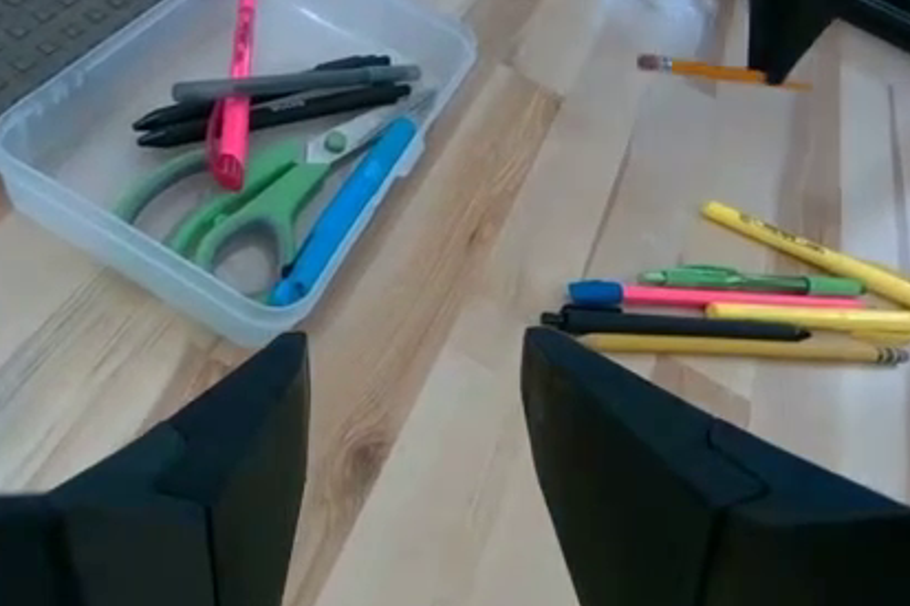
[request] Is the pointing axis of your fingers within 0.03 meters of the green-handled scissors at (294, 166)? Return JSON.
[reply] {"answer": false}
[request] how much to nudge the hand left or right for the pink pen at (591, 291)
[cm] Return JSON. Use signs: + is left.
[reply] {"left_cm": -9.4}
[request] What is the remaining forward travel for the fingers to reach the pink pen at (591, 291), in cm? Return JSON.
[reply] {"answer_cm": 20.0}
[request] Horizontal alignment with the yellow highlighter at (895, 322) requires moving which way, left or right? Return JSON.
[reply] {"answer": "right"}
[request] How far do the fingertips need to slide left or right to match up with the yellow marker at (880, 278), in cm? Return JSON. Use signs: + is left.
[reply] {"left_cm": -27.0}
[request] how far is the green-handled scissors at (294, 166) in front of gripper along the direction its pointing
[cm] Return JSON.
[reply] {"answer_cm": 21.8}
